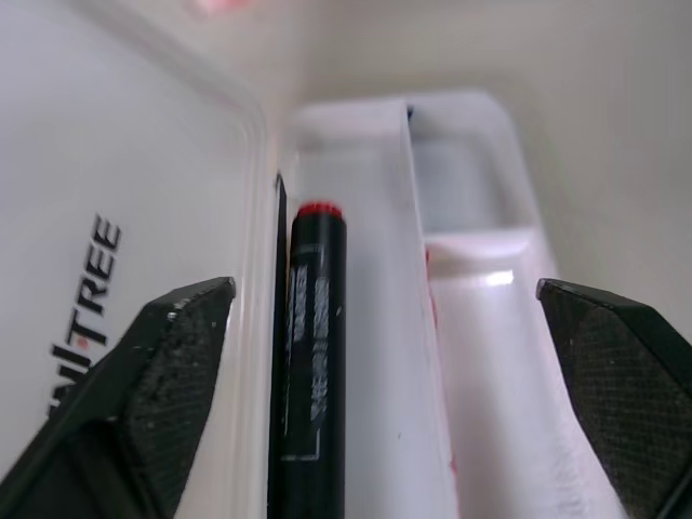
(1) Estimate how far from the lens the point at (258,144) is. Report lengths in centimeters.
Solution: 15.1 cm.
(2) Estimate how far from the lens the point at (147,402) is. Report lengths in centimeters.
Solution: 6.1 cm.
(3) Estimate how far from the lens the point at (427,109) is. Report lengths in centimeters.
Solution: 17.4 cm.
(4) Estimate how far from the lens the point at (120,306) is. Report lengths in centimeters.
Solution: 9.8 cm.
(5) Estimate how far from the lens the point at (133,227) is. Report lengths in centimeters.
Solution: 10.6 cm.
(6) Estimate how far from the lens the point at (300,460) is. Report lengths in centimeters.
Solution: 10.7 cm.
